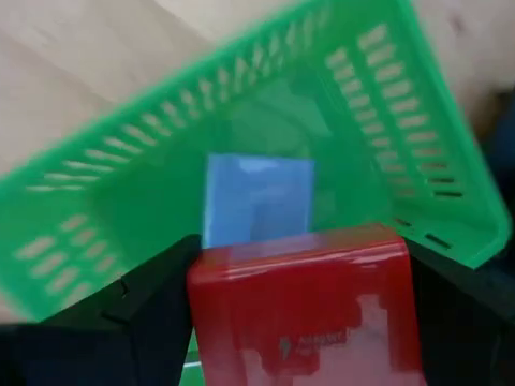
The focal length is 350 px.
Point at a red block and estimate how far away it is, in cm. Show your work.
Location: (304, 303)
Opposite edges: (196, 329), (414, 303)
Span in pixels = sqrt((414 - 196)**2 + (329 - 303)**2) = 220 px
Actual span ~ 5.0 cm
Depth = focal length * actual span / span in pixels = 350 * 5.0 / 220 = 8.0 cm
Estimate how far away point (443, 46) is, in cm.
17.9
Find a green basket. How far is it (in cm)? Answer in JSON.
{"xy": [323, 91], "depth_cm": 16.7}
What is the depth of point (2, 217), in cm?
10.5
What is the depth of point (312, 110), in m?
0.168
